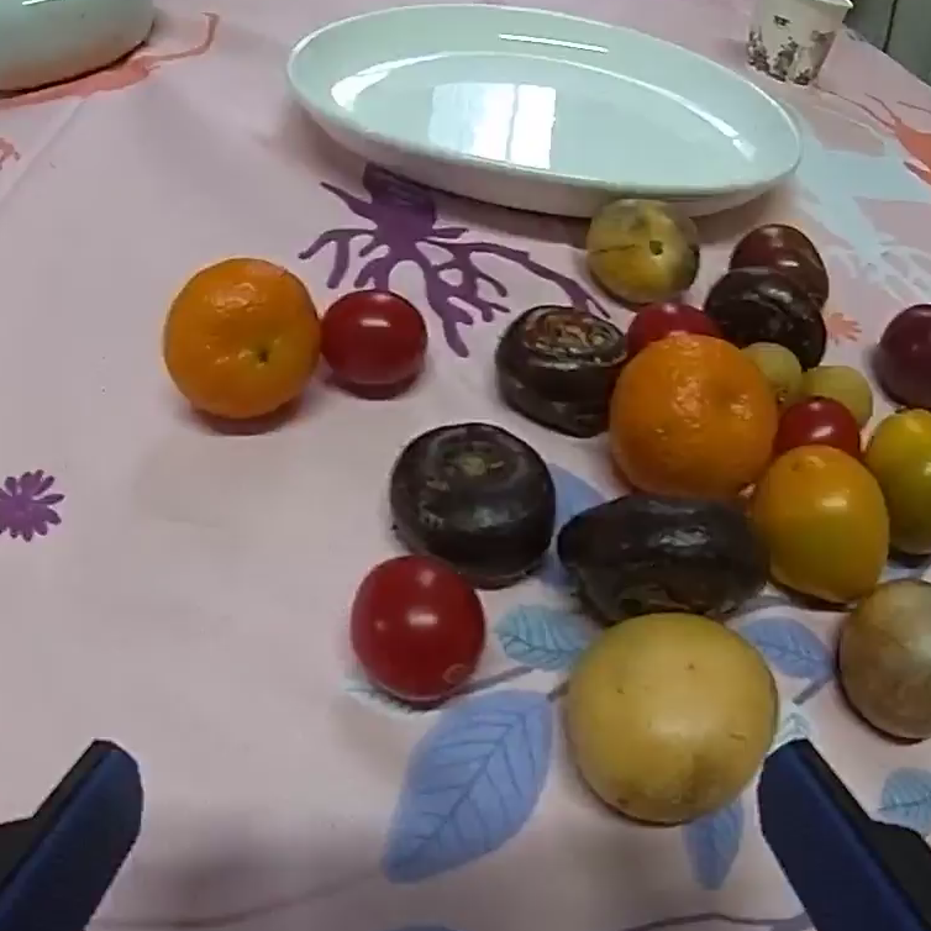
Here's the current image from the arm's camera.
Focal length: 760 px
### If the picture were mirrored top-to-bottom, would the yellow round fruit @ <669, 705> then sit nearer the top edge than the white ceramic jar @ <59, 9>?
yes

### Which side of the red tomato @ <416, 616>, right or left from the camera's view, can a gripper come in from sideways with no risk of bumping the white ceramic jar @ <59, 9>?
right

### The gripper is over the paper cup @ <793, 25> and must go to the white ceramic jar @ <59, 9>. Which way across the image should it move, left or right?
left

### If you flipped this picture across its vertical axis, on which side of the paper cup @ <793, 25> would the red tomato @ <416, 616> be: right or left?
right

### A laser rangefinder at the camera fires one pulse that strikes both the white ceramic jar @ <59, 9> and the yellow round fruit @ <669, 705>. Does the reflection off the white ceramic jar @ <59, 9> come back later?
yes

